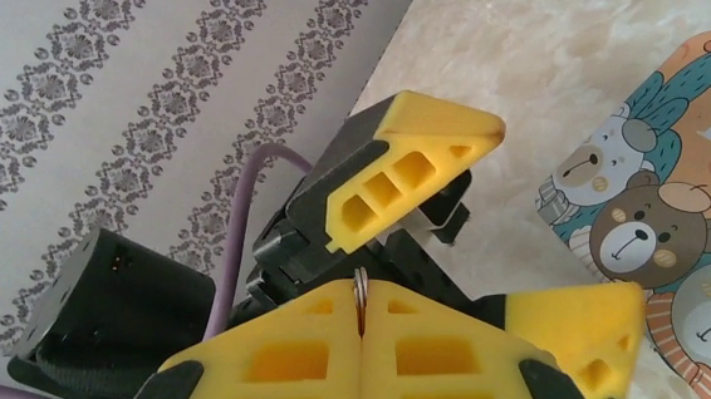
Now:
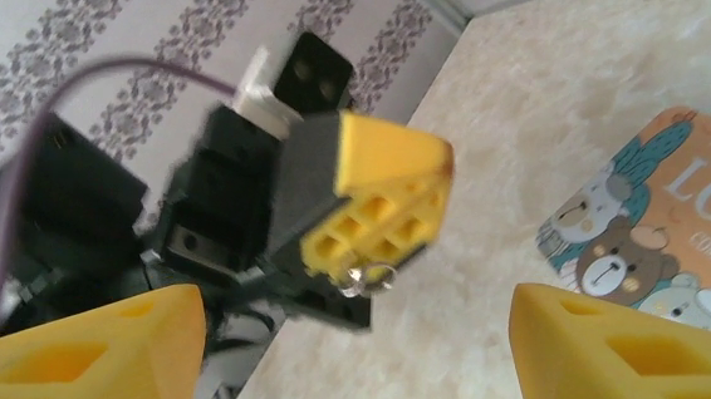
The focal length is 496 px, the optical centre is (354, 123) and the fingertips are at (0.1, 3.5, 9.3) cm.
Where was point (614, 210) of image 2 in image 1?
[635, 163]
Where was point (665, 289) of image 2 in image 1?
out of view
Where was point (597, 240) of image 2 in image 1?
[614, 202]
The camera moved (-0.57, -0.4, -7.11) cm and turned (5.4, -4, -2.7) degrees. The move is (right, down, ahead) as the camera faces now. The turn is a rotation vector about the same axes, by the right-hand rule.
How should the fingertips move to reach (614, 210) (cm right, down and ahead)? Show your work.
Match in image 1: (635, 163)
Lens distortion: small
Without the rotation = (635, 163) rotated by (-5.4, 4, 2.7) degrees = (684, 228)
Parallax in x = 684 − 614 = 70 px
Pixels from centre = 684 − 354 = 330 px
Depth = (focal length × move right − pixels from centre × move ahead) / parallax = (496 × (-0.57) − 330 × (-7.11)) / 70 = (-282.72 − (-2346.3)) / 70 = 2063.58 / 70 = 29.5 cm
Right of the camera ≈ 15.6 cm
Down from the camera ≈ 5.2 cm
Offset = (right, down, depth) − fingertips = (15.6, 5.2, 29.5) − (0.1, 3.5, 9.3) = (15.5, 1.7, 20.2) cm
Would the fingertips close on that exact spot? no
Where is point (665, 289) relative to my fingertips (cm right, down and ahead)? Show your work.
Match in image 1: out of view, so can't triangulate
Estimated depth ≈ 24.8 cm
Right of the camera ≈ 15.8 cm
Down from the camera ≈ 8.4 cm
Offset = (right, down, depth) − fingertips = (15.8, 8.4, 24.8) − (0.1, 3.5, 9.3) = (15.7, 4.9, 15.5) cm
Would the fingertips close on that exact spot? no
